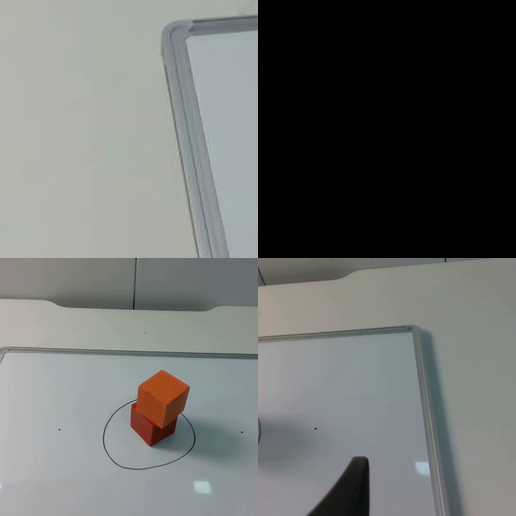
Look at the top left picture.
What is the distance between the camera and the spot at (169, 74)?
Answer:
579 millimetres
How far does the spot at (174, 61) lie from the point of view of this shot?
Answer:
589 millimetres
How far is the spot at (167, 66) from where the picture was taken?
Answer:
586 millimetres
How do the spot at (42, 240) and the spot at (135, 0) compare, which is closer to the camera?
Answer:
The spot at (42, 240)
